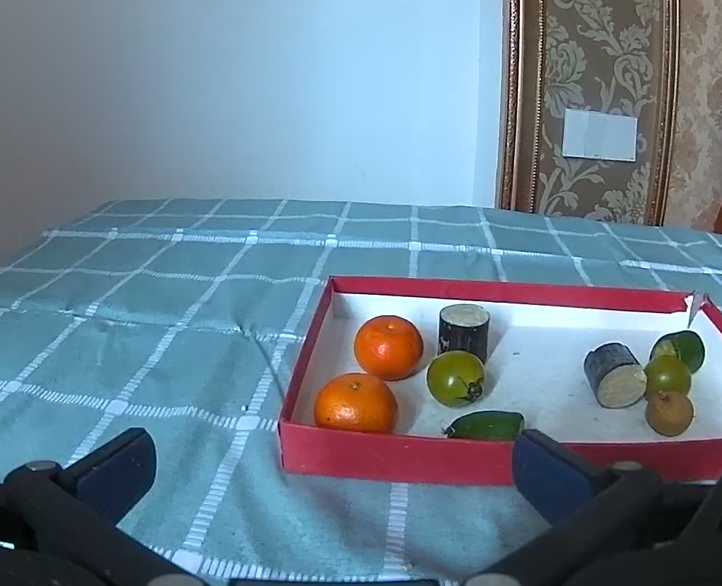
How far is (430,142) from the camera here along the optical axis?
0.959 meters

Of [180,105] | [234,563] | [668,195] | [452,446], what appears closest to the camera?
[234,563]

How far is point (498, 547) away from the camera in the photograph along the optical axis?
0.223 m

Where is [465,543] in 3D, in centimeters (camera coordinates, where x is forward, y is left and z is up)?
(22.6, -4.9, -11.4)

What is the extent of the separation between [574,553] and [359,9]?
3.080ft

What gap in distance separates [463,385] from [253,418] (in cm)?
12.4

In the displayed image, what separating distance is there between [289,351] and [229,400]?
0.069 metres

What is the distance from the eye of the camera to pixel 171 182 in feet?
2.989

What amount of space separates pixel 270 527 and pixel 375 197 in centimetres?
80.6

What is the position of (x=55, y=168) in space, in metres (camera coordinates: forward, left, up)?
(0.856, 0.552, 0.229)

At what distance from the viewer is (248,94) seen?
34.44 inches

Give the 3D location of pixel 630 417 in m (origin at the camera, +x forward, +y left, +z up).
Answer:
(0.308, -0.172, -0.078)

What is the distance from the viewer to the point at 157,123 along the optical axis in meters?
0.866

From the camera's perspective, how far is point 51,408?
30.2 centimetres

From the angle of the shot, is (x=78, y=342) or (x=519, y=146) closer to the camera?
(x=78, y=342)

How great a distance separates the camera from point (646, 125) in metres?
0.928

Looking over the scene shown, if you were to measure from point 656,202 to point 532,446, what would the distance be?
3.504 feet

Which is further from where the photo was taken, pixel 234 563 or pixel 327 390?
pixel 327 390

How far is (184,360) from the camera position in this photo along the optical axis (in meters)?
0.361

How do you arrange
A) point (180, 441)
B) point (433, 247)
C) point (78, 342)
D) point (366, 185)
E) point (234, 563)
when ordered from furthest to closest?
point (366, 185)
point (433, 247)
point (78, 342)
point (180, 441)
point (234, 563)

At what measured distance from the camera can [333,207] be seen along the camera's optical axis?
2.373ft

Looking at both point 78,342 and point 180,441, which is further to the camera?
point 78,342

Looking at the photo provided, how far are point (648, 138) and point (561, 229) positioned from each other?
0.478m
